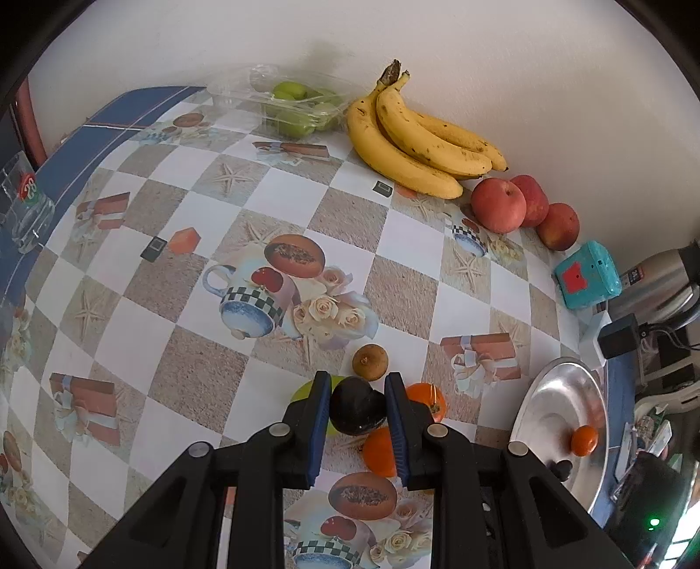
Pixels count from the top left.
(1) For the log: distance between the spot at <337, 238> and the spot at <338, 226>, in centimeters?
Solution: about 1.3 cm
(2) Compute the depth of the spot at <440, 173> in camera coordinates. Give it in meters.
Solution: about 0.272 m
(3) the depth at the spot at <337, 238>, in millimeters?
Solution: about 238 mm
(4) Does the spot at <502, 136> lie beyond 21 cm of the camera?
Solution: yes
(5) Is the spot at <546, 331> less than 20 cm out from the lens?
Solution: no
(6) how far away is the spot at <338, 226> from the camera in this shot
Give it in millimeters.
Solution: about 242 mm
